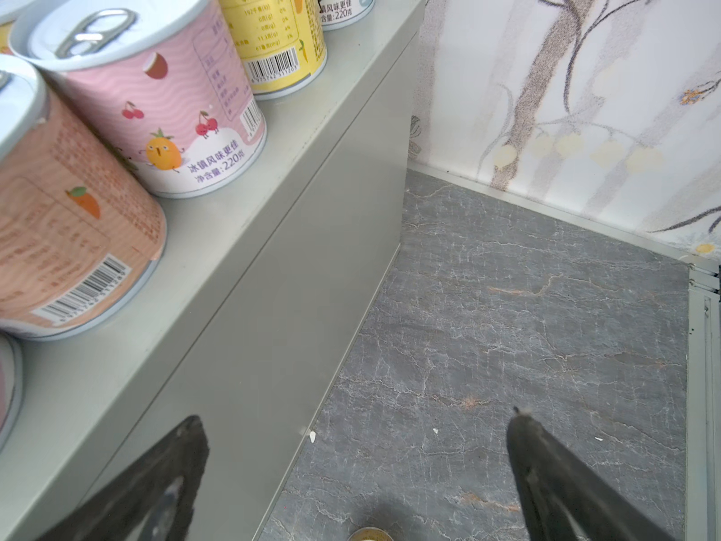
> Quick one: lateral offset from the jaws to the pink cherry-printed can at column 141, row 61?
Left by 0.070 metres
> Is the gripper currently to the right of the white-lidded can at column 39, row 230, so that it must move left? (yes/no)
Yes
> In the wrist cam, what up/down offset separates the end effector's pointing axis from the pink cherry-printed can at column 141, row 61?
Up by 0.097 metres
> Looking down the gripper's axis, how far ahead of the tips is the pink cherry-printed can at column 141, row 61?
0.059 metres
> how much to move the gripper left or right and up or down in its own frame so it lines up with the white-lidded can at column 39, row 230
Left by 0.094 metres, then up by 0.054 metres
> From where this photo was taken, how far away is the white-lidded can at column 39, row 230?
0.092 metres
